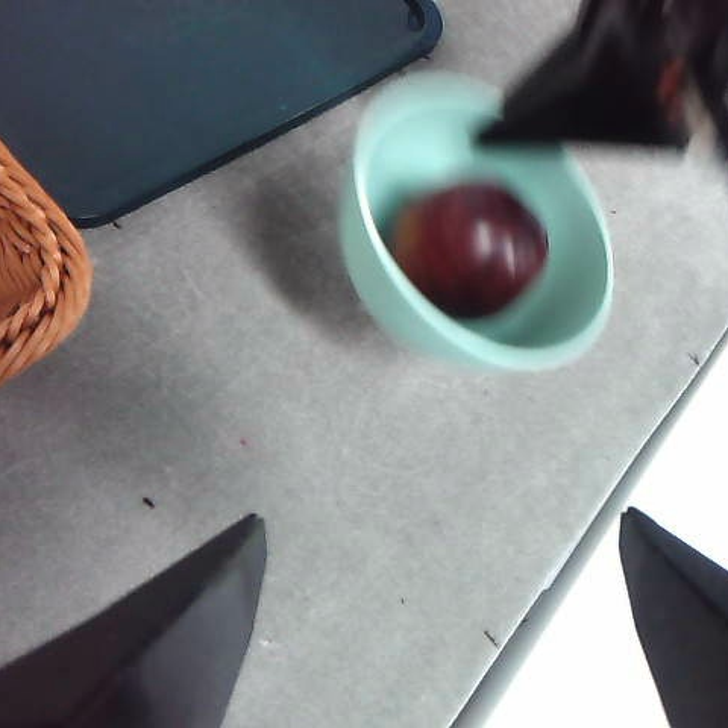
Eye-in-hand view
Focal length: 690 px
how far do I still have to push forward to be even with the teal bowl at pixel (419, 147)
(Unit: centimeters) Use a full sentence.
Projected onto the approach axis, the distance from the fingertips to the teal bowl comes to 21.0 centimeters.
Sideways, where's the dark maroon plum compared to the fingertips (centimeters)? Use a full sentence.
Seen from the wrist camera, the dark maroon plum is offset from the fingertips by 0.9 centimeters to the right.
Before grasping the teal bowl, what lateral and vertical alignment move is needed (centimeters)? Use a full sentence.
For the TCP to aim directly at the teal bowl, the required in-plane correction is 1.2 centimeters to the left and 5.4 centimeters up.
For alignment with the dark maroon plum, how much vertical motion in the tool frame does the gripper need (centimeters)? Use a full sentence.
Viewed through the wrist-mounted camera, the dark maroon plum is displaced vertically from the gripper's boresight by 1.8 centimeters up.
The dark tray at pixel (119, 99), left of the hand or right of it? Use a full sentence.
The lateral correction needed for the dark tray is to the left.
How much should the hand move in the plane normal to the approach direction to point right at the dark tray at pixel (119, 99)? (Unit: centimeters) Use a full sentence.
To center the dark tray at pixel (119, 99) on the tool axis, the gripper moves 15.1 centimeters to the left and 7.4 centimeters up.
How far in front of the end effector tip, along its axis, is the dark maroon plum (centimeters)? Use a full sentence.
Measured along the approach axis, the fingertips are short of the dark maroon plum by 17.9 centimeters.
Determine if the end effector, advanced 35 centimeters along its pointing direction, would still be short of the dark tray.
no
